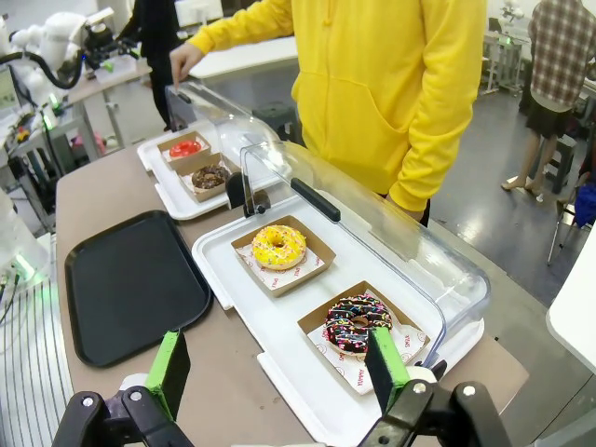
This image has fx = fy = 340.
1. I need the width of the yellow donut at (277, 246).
roughly 92 mm
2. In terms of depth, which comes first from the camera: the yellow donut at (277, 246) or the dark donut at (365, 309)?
The dark donut is nearer the lens.
